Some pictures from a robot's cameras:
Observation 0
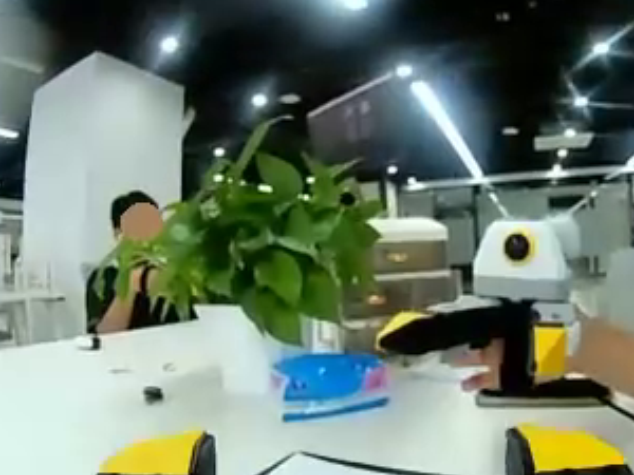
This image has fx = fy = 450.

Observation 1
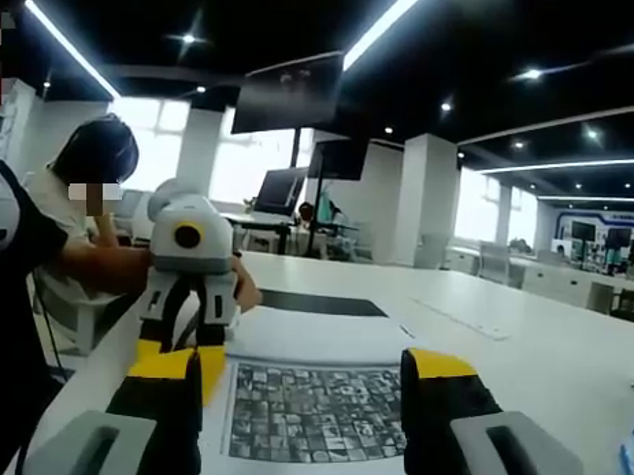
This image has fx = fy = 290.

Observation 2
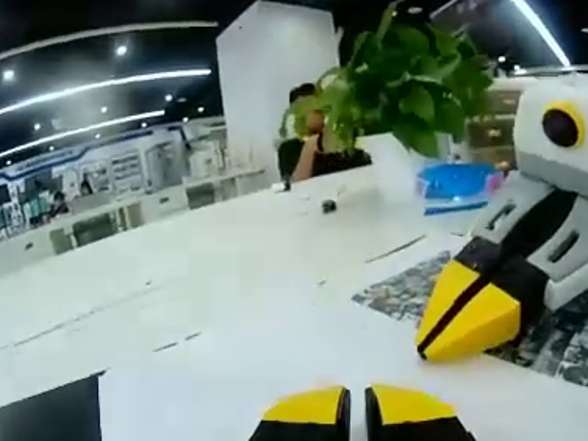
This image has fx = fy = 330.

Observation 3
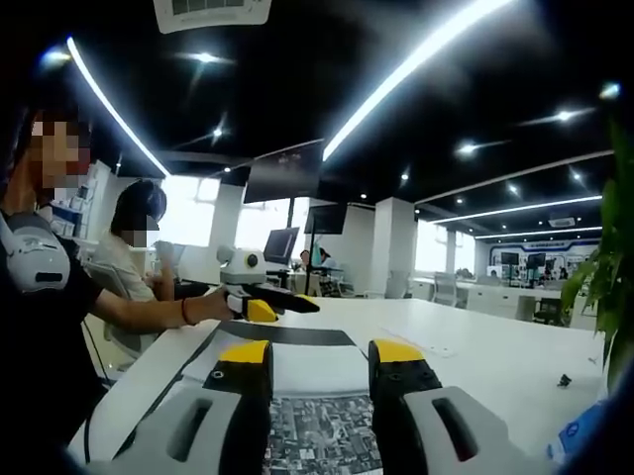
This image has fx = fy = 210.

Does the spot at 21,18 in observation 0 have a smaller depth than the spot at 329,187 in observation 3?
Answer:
Yes.
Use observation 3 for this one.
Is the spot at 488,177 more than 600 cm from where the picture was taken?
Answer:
No.
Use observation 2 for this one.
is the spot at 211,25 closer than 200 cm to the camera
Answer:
No.
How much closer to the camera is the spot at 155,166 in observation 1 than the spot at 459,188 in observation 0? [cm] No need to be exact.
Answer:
119 cm.
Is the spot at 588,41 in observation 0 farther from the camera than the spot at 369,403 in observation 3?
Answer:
Yes.
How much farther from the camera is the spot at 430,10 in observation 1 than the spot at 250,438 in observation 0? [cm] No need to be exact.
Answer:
152 cm.
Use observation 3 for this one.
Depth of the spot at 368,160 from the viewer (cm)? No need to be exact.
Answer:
356 cm.
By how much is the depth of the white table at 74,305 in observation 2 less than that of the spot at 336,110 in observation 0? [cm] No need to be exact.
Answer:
151 cm.
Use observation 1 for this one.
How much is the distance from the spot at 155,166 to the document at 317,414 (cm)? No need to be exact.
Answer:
512 cm.
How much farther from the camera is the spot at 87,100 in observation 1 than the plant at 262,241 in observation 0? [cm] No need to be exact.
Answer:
322 cm.
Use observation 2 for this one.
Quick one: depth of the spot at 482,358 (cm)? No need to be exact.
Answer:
14 cm.
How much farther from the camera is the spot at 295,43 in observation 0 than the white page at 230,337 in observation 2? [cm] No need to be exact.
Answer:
337 cm.
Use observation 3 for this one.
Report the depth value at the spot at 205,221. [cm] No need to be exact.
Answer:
440 cm.
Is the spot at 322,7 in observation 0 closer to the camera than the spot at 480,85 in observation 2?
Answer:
No.
